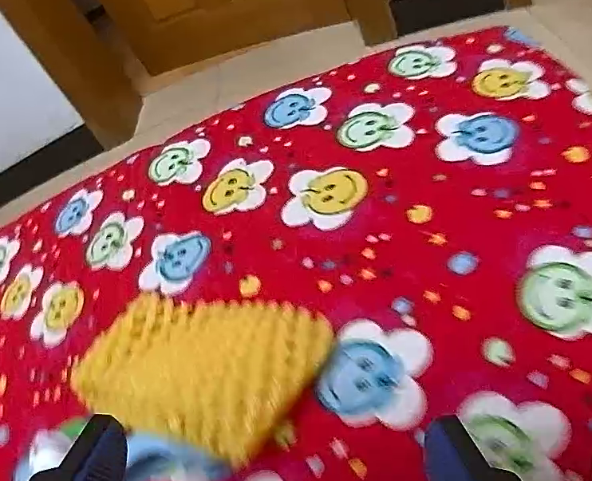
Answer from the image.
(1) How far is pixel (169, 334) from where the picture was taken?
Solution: 16.9 centimetres
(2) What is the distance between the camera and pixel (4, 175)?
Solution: 151.5 centimetres
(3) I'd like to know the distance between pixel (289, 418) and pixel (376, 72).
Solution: 19.0 centimetres
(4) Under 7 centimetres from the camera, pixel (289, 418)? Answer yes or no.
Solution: no
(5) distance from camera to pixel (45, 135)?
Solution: 144.3 centimetres
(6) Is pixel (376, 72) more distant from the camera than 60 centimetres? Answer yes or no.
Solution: no
